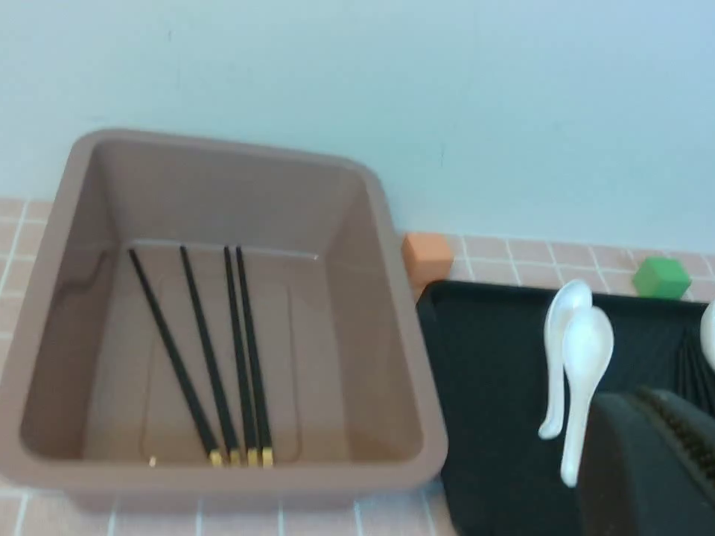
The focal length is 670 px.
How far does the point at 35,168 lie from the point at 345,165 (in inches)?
9.57

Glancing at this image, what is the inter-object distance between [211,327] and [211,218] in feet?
0.312

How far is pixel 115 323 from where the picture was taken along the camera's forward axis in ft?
1.565

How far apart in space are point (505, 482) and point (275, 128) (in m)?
0.317

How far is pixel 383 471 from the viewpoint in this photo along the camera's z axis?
34.1 centimetres

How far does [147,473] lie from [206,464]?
0.349ft

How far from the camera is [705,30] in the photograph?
20.75 inches

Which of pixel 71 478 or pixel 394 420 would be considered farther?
pixel 394 420

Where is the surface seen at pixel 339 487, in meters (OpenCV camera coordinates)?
(-0.009, 0.108, 0.329)

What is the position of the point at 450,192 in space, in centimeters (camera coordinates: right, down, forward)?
(8.4, -6.9, 61.1)

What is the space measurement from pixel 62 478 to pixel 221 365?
17.6 cm

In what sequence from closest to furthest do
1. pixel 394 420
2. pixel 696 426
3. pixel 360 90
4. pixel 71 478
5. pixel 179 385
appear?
pixel 696 426
pixel 71 478
pixel 394 420
pixel 179 385
pixel 360 90

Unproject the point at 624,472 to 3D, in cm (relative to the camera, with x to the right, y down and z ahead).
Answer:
(3.7, 2.9, 9.3)

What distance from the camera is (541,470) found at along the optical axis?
1.541ft

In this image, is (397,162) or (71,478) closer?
(71,478)

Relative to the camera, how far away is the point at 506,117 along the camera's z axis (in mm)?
560

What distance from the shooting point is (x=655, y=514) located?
8.4 centimetres

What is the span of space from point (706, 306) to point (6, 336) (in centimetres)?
59.2

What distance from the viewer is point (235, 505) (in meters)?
0.384

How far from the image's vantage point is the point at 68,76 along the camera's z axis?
48.6 cm

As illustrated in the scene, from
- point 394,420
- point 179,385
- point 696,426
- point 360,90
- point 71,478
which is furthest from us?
point 360,90

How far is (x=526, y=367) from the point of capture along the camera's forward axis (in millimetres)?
539

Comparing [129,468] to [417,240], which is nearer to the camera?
[129,468]
